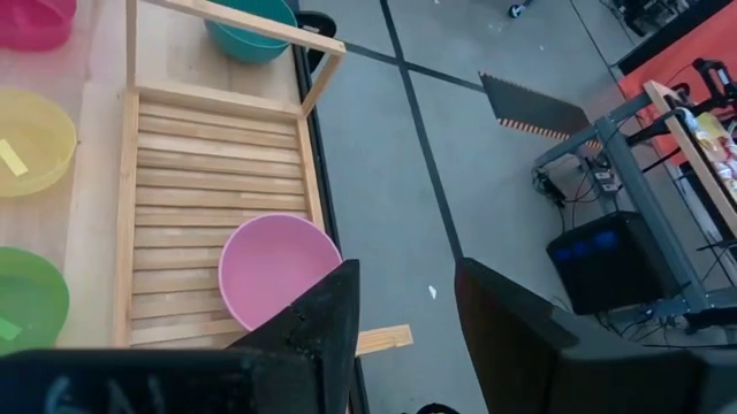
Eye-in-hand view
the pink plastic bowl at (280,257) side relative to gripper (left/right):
left
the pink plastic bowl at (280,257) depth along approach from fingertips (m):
0.333
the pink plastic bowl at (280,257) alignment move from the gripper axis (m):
0.126 to the left, then 0.169 down
